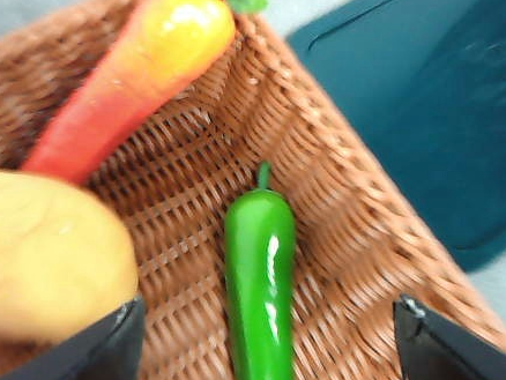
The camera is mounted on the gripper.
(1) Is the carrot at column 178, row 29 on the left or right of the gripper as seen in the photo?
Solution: Left.
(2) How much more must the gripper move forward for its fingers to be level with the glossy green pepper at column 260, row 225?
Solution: Roughly 10.1 centimeters.
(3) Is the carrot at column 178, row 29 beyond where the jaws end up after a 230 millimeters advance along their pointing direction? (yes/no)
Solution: No.
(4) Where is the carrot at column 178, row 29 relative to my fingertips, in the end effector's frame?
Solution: Left by 3.9 centimeters, up by 6.5 centimeters and forward by 12.1 centimeters.
